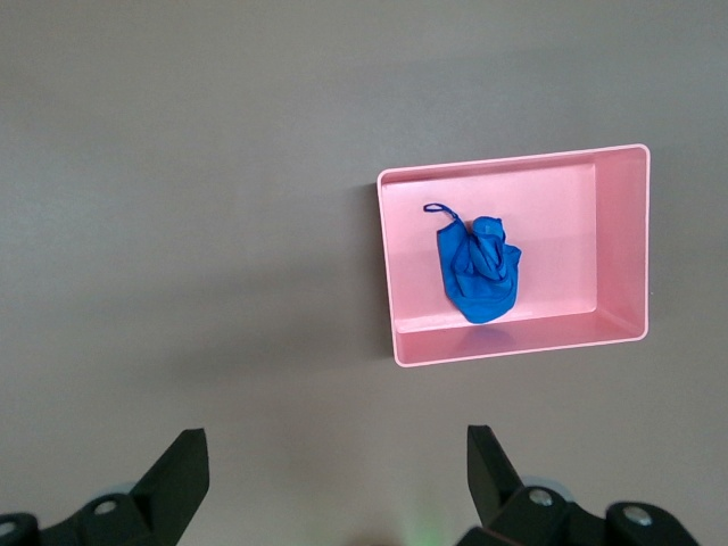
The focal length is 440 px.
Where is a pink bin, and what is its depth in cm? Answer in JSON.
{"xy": [572, 209], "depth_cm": 61.1}
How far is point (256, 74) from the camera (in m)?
0.568
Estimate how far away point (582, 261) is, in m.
0.625
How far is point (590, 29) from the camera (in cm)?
56.7
